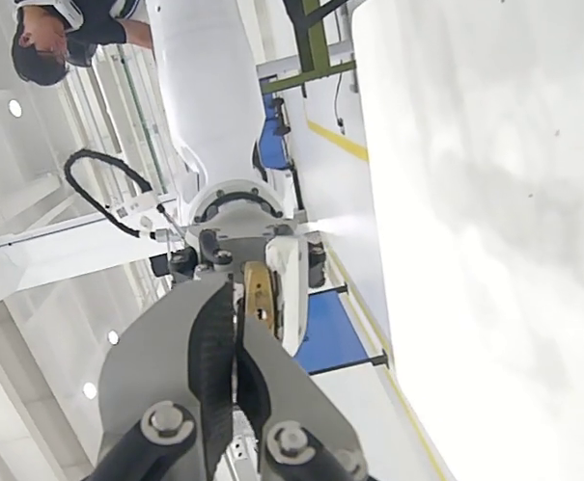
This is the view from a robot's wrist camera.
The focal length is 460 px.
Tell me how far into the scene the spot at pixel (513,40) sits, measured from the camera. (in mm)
327 millimeters.
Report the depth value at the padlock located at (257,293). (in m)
0.197 meters.
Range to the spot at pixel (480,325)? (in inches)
17.8 inches.
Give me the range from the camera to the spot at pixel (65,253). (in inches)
144.3 inches.
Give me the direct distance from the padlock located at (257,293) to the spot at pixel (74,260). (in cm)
392.5 centimeters.
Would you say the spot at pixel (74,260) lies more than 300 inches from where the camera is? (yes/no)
No.
